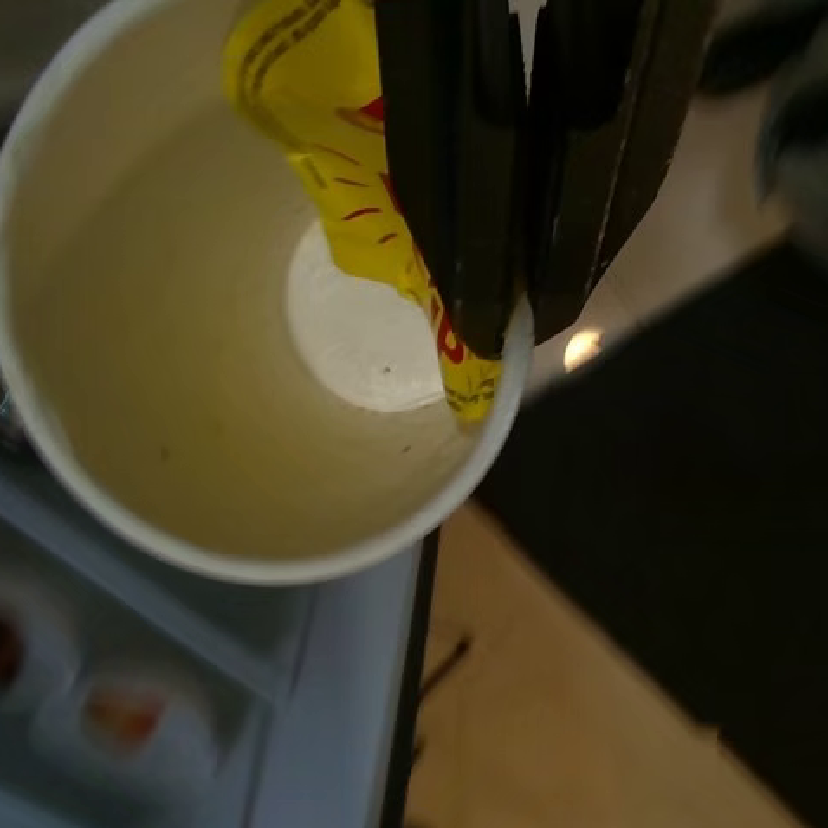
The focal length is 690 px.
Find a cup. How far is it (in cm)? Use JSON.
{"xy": [189, 414], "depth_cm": 13.3}
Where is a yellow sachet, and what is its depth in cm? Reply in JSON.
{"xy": [302, 70], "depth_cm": 10.0}
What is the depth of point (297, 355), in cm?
16.2
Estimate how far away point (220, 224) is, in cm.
14.0
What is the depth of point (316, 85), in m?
0.101
